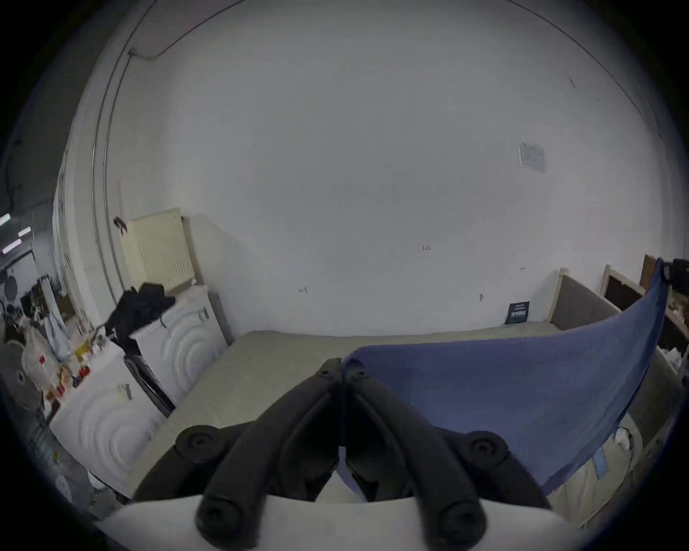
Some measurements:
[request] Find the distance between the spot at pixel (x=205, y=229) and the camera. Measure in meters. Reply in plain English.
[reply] Along the camera's viewing axis, the spot at pixel (x=205, y=229) is 1.034 m out.
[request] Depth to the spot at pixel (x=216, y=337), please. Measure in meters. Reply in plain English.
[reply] The spot at pixel (x=216, y=337) appears at a camera distance of 1.075 m.
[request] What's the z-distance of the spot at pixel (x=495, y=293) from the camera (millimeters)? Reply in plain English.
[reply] The spot at pixel (x=495, y=293) appears at a camera distance of 936 mm.
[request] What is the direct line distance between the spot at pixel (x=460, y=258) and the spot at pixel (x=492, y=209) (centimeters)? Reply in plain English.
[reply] The estimated distance from the spot at pixel (x=492, y=209) to the spot at pixel (x=460, y=258) is 30.8 cm.
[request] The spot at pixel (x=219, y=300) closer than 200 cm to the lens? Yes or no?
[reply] yes
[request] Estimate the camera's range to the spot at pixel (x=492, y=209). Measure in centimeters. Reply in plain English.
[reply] Along the camera's viewing axis, the spot at pixel (x=492, y=209) is 79.6 cm out.
